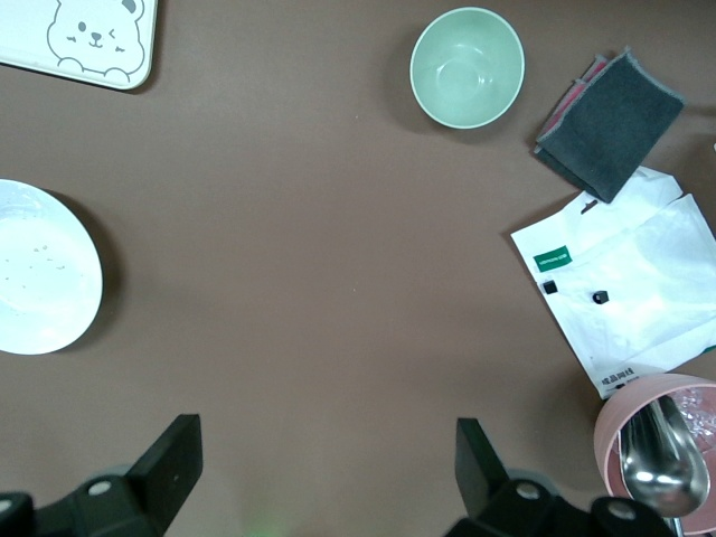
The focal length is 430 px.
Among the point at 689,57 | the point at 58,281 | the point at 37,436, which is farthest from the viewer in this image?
the point at 37,436

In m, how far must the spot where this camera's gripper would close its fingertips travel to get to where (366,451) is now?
0.492

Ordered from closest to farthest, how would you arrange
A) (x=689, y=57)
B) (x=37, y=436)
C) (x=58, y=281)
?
(x=689, y=57), (x=58, y=281), (x=37, y=436)

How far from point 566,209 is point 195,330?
0.504 m

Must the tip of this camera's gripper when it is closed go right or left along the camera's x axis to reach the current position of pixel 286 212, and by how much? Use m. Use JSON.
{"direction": "left", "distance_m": 0.082}

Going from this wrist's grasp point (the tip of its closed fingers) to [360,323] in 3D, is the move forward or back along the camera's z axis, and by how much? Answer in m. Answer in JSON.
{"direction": "forward", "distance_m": 0.411}

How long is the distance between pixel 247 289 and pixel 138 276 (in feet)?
0.483

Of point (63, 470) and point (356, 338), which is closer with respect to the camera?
point (356, 338)

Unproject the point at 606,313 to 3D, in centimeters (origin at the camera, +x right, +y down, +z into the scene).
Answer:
(31.9, 5.6, 55.7)

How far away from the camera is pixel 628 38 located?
0.494 meters

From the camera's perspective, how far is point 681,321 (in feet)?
1.819

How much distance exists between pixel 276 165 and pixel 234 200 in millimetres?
71

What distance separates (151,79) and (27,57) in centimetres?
14.7

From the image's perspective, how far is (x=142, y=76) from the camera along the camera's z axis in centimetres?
51.1

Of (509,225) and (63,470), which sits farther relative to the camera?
(63,470)

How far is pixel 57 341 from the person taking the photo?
1.830ft

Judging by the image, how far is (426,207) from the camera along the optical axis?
0.540 metres

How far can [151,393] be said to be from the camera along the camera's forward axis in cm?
60.4

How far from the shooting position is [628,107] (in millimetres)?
498

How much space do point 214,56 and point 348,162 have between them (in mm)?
202

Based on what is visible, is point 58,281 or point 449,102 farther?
point 58,281

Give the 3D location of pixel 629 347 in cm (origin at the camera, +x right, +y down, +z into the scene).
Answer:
(35.3, 10.1, 56.4)

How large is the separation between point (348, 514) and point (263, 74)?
0.614 metres

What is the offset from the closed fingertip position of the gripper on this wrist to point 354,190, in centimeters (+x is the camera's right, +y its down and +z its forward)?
(0.2, -15.8, 37.5)

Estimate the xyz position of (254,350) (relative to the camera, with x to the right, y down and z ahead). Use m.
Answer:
(-0.144, 0.109, 0.586)

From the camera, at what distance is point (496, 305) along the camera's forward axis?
0.564 meters

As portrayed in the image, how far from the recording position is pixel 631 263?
54.3 cm
